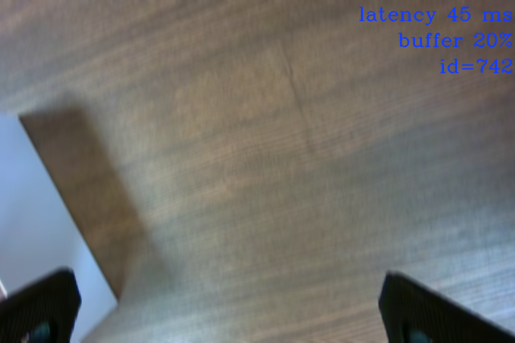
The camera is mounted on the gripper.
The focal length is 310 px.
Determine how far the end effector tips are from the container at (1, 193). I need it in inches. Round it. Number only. 8
